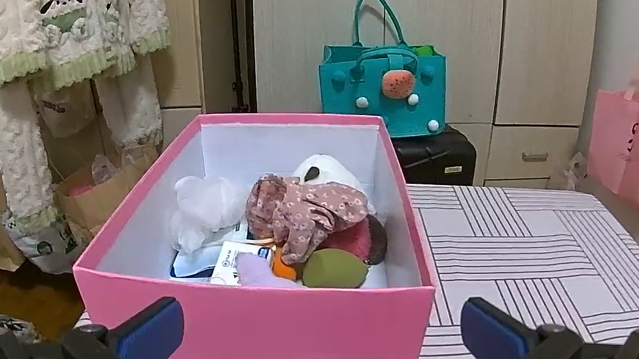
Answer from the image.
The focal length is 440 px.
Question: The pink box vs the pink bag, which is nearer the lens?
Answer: The pink box

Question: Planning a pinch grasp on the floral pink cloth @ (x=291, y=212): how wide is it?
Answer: 3.3 in

